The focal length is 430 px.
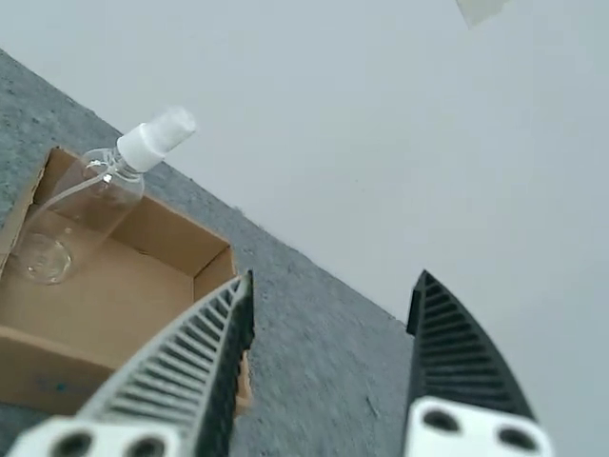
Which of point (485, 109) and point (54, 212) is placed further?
point (485, 109)

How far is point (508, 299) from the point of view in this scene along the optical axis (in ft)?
2.628

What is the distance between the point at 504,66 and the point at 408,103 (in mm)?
121

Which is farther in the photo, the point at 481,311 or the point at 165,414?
the point at 481,311

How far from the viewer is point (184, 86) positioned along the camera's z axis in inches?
19.09

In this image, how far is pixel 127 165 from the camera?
0.890ft

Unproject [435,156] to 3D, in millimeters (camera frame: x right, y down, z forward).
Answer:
(180, -106, 587)

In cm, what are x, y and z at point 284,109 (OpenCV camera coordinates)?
(-2.3, -14.9, 51.2)

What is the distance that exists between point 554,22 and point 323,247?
16.02 inches

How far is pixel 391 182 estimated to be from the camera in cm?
60.5

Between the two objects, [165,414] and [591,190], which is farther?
[591,190]

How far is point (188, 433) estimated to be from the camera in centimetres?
7.6

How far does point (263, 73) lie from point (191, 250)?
0.713ft

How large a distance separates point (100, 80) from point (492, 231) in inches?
23.16

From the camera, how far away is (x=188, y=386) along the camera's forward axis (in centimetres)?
8.8

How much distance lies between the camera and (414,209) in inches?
25.20

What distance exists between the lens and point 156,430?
0.246 feet

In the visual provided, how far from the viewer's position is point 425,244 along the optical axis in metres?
0.687

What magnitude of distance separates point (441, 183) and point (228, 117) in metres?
0.311

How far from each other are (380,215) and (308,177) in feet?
0.427

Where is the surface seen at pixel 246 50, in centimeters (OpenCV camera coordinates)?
(-6.1, -19.8, 46.7)

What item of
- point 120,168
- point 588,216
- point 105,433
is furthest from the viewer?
point 588,216

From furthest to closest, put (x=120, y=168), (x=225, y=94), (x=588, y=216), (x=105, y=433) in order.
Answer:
1. (x=588, y=216)
2. (x=225, y=94)
3. (x=120, y=168)
4. (x=105, y=433)
